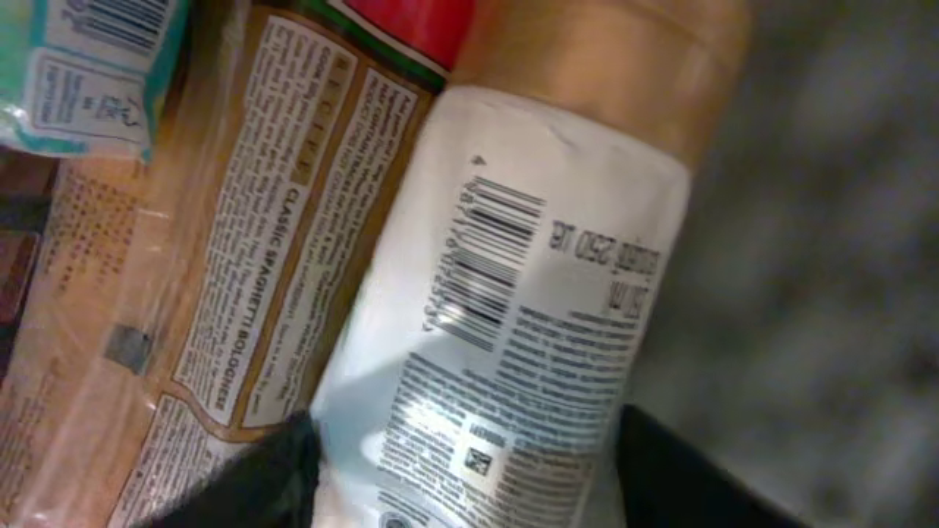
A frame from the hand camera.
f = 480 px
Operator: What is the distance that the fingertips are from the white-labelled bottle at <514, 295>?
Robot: 3.8 centimetres
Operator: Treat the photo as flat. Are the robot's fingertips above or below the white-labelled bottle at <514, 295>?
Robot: below
